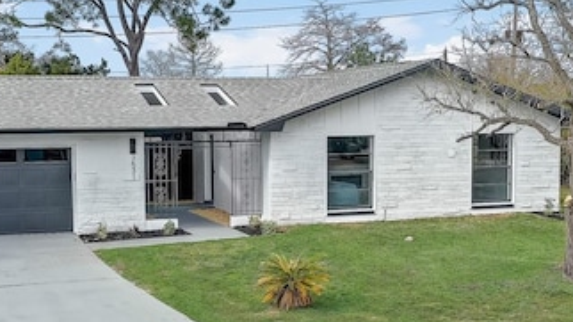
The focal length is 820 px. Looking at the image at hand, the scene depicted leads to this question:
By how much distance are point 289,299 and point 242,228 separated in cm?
745

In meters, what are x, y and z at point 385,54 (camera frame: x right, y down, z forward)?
(5.82, -6.29, 49.01)

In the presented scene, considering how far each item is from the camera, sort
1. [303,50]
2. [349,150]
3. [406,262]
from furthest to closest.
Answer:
[303,50] → [349,150] → [406,262]

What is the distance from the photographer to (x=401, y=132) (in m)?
21.1

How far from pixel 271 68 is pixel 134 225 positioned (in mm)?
32195

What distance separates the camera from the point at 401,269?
15.7 meters

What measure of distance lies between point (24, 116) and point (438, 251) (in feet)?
32.2

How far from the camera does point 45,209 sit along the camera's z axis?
1900 centimetres

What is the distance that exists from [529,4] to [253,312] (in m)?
7.48

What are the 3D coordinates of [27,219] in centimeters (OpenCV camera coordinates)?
(-604, 137, 1890)

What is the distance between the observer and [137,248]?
17217 millimetres

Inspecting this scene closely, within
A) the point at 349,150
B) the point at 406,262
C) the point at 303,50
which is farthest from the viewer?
the point at 303,50

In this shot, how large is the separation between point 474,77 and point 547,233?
14.5 ft

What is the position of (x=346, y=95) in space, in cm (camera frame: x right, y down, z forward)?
(144, -159, 2000)

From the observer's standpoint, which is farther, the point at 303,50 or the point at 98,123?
the point at 303,50

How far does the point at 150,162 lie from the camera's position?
2380cm

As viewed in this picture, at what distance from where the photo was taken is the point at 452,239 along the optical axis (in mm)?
18934

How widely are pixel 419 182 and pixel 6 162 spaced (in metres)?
10.2

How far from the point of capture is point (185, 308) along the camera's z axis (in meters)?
12.5

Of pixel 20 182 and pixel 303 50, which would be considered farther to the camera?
pixel 303 50

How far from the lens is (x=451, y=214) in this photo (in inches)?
854

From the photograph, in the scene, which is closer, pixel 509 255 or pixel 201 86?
pixel 509 255

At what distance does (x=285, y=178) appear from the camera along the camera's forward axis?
20.1m
